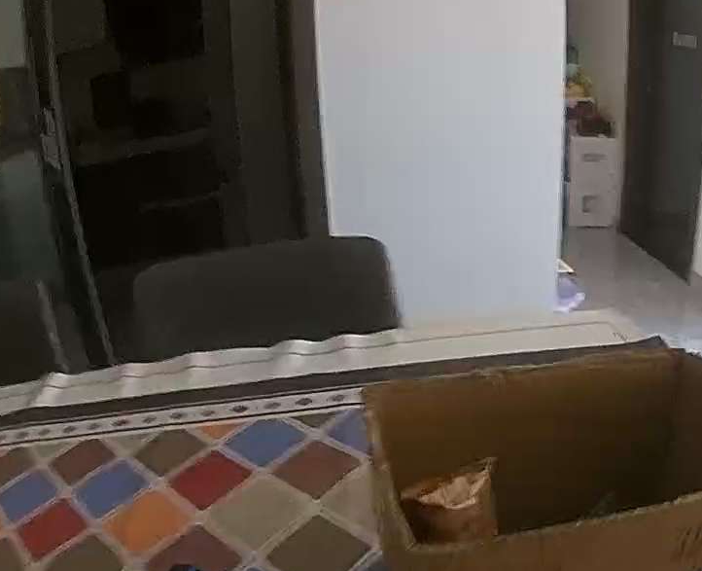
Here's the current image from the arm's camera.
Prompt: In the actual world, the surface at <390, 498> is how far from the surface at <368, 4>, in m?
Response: 1.31

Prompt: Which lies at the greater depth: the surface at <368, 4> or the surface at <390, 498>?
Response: surface at <368, 4>

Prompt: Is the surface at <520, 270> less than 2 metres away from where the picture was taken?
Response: yes

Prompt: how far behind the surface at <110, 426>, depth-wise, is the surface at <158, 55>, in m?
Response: 2.64

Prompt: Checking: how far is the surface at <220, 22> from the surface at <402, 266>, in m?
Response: 0.86

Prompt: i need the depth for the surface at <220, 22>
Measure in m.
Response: 1.55

